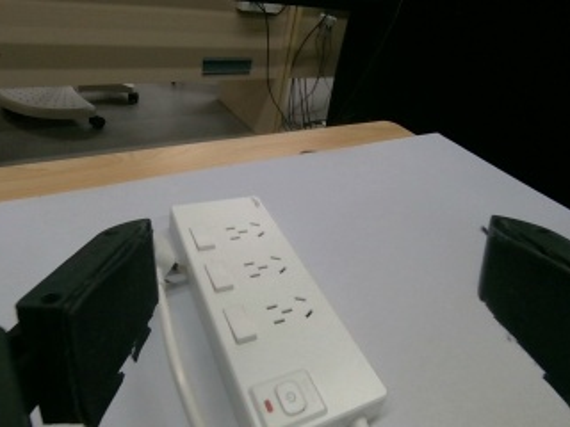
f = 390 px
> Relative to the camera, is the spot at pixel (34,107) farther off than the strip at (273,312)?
yes
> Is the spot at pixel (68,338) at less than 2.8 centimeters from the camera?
no
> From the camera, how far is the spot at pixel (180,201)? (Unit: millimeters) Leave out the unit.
386
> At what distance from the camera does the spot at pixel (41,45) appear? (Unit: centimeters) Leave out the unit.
117.6
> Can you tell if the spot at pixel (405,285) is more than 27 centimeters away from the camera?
yes
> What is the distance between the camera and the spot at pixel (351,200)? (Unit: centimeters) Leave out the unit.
44.8
